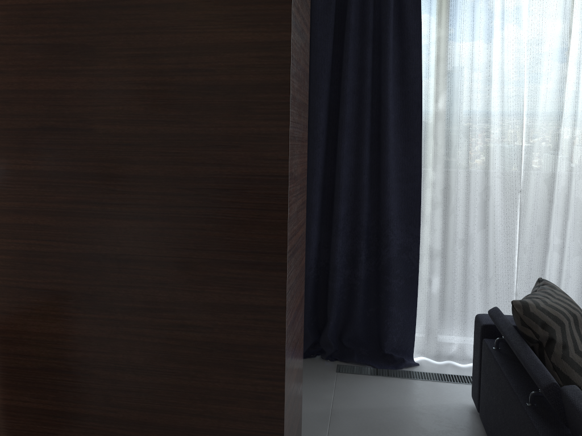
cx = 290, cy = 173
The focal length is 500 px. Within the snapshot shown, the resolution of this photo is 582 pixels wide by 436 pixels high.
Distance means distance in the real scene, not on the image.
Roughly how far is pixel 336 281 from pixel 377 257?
31cm

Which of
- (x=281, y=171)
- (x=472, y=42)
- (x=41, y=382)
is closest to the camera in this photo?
(x=281, y=171)

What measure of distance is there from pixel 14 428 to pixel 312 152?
2.05m

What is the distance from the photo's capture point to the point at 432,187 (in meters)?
3.20

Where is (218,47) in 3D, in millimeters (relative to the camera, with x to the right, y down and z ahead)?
(-229, -397, 1587)

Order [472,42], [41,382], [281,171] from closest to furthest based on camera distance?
1. [281,171]
2. [41,382]
3. [472,42]

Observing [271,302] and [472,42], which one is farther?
[472,42]

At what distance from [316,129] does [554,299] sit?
1594 millimetres

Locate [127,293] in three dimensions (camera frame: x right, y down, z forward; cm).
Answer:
(-55, 40, 168)

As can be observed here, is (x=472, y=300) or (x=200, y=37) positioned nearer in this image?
(x=200, y=37)

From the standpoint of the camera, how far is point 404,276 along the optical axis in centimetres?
317

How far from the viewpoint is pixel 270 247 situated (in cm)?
160

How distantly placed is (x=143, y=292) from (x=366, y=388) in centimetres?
173

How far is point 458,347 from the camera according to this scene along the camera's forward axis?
3.19 meters

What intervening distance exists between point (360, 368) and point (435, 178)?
4.22ft

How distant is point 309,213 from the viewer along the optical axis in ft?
10.4

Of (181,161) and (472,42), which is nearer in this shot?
(181,161)

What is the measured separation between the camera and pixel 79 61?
1.66 meters

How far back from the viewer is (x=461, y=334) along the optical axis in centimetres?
317

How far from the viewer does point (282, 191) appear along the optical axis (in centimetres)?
158

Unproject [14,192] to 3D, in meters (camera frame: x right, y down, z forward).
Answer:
(-0.95, 0.07, 1.73)

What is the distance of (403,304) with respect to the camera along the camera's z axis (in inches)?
125

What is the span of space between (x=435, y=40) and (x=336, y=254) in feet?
4.88
